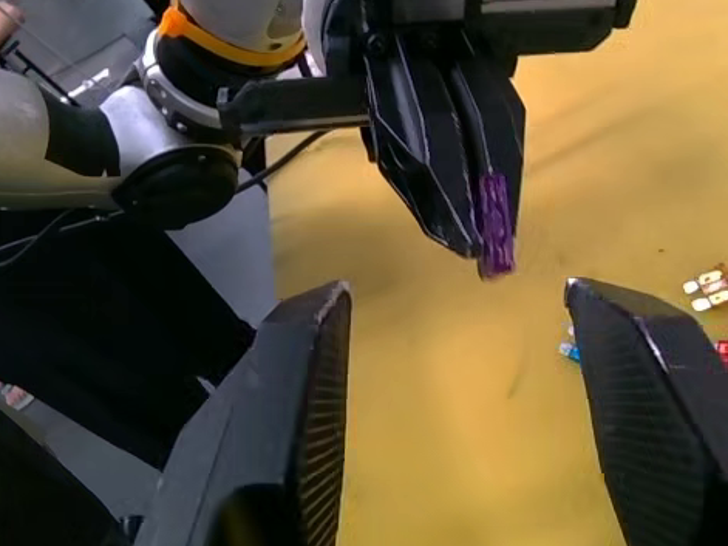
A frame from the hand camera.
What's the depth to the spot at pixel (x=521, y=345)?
27.3 cm
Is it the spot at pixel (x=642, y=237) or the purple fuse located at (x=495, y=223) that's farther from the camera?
the spot at pixel (x=642, y=237)
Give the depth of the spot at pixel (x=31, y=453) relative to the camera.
25.1 cm
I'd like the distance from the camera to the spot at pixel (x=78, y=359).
90.7 cm
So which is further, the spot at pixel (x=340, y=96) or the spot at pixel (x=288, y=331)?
the spot at pixel (x=340, y=96)
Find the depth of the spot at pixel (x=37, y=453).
25.5 cm
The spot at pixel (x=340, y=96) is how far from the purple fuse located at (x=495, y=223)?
8.0 cm
